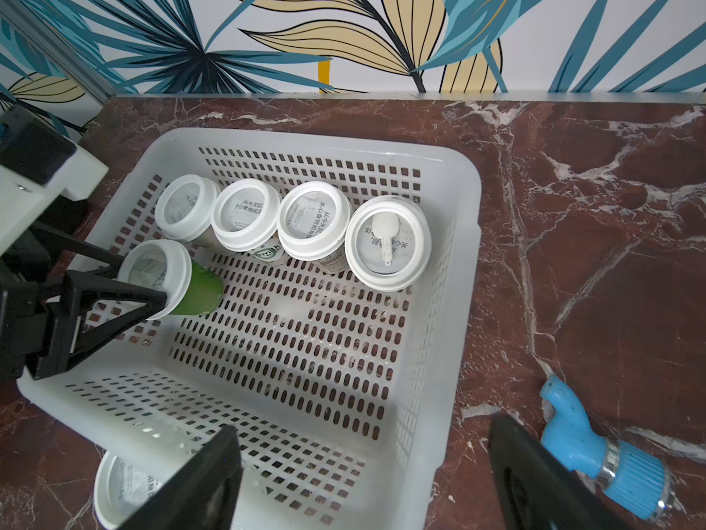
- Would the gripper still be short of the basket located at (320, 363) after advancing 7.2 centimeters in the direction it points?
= yes
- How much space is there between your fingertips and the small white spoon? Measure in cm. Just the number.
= 17.7
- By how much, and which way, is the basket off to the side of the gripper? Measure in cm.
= left 4.6
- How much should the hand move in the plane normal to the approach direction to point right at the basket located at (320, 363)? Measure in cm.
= left 4.6, down 12.9
